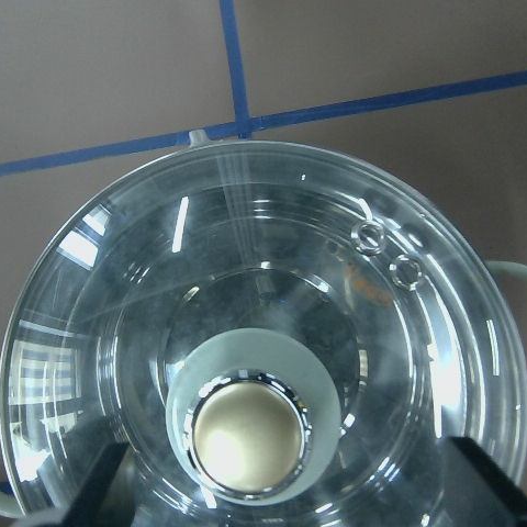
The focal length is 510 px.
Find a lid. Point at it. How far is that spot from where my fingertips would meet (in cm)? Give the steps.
Where the fingertips would meet: pixel (284, 450), depth ≈ 16.0 cm
Lid: pixel (295, 383), depth ≈ 18.0 cm
Forward = object depth − fingertip depth = 18.0 − 16.0 = 2.0 cm
Right of the fingertips ≈ 0.5 cm
Down from the fingertips ≈ -1.6 cm
Total distance = √(forward² + right² + down²) = √(2.0² + 0.5² + (-1.6)²) = 2.6 cm
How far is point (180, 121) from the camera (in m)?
0.375
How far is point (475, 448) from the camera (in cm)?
13.4
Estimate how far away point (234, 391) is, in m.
0.169
